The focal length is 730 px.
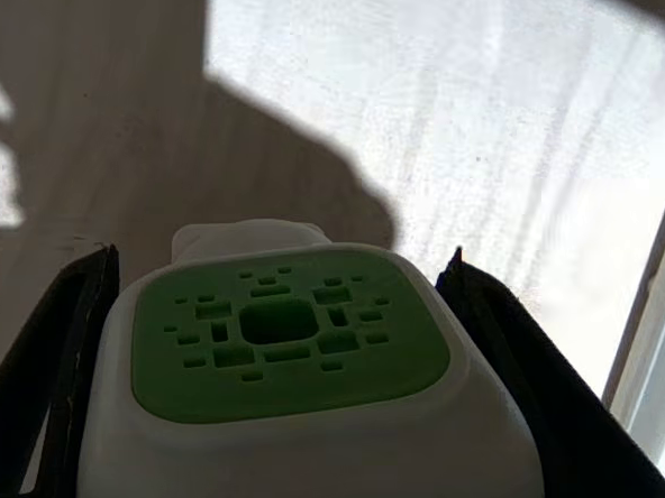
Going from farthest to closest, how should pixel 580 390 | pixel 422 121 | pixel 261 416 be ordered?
pixel 422 121 → pixel 580 390 → pixel 261 416

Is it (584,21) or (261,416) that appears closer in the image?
(261,416)

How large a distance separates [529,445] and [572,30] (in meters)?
0.152

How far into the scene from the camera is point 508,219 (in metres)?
0.211

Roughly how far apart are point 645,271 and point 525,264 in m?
0.039

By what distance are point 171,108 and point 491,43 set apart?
83 mm

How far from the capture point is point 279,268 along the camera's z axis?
0.095 m

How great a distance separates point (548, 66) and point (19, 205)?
0.460ft

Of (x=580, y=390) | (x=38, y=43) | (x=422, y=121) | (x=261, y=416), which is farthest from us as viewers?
(x=422, y=121)

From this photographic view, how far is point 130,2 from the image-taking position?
6.64 inches

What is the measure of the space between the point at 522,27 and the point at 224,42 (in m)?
0.077

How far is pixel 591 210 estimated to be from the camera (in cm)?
21.9

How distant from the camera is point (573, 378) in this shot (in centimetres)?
9.8

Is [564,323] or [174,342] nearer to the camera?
[174,342]

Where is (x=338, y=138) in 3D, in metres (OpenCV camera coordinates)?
(0.001, -0.028, 0.192)

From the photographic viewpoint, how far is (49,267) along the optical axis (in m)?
0.177

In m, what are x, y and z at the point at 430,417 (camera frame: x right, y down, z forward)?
(0.010, 0.017, 0.076)

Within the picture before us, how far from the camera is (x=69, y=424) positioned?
0.265 feet

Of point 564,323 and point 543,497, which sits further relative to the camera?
point 564,323

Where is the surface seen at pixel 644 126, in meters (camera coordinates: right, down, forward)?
(0.083, -0.033, 0.218)

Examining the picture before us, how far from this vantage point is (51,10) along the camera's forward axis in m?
0.163

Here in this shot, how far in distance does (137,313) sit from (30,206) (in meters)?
0.100

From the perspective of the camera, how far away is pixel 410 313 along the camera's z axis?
88 millimetres
